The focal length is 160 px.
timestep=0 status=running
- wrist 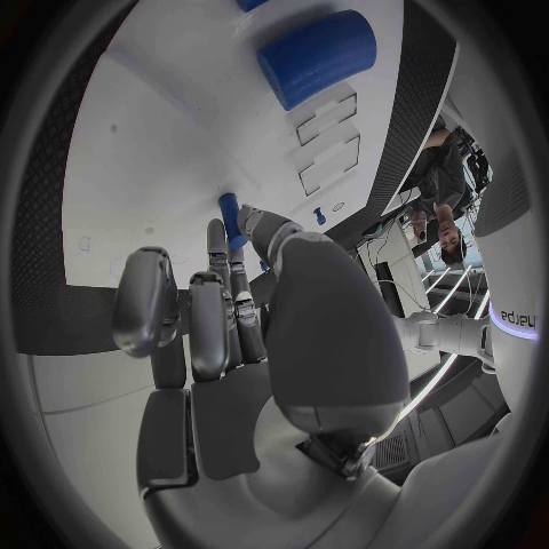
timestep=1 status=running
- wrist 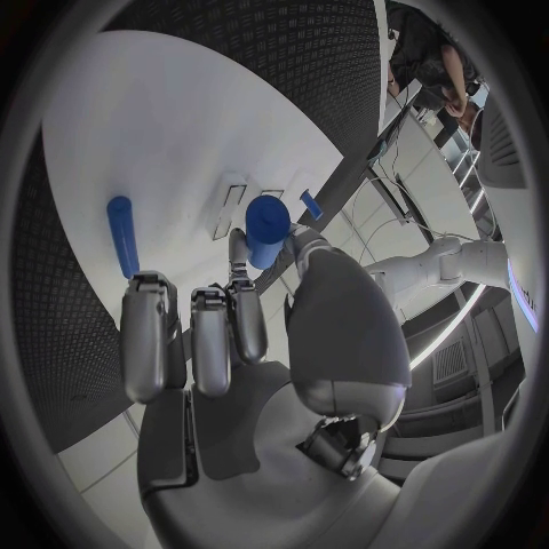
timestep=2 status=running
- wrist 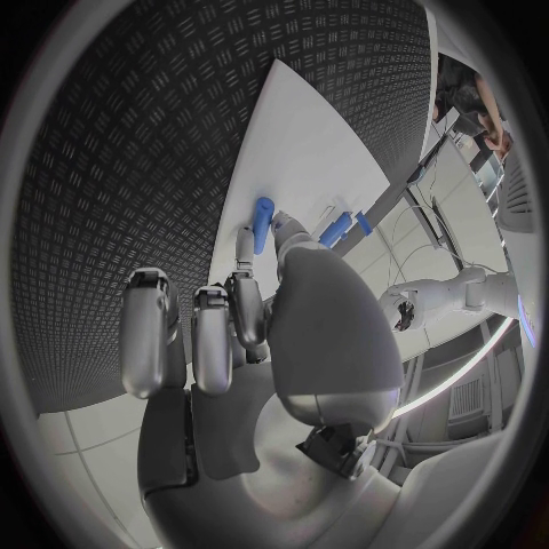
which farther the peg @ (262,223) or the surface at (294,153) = the peg @ (262,223)
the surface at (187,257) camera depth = 120 mm
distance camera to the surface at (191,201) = 83 mm
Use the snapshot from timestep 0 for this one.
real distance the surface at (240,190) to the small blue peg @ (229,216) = 31 mm
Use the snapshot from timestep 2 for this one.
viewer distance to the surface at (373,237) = 1185 mm
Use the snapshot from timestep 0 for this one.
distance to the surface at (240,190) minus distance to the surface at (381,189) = -136 mm
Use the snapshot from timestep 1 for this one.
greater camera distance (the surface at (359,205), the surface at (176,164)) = the surface at (359,205)
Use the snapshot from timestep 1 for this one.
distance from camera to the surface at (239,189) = 118 mm
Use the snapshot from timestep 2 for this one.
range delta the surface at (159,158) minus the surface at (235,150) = -21 mm
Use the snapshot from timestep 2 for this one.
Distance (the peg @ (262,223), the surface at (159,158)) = 80 mm
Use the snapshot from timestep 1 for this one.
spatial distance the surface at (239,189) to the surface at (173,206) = 54 mm
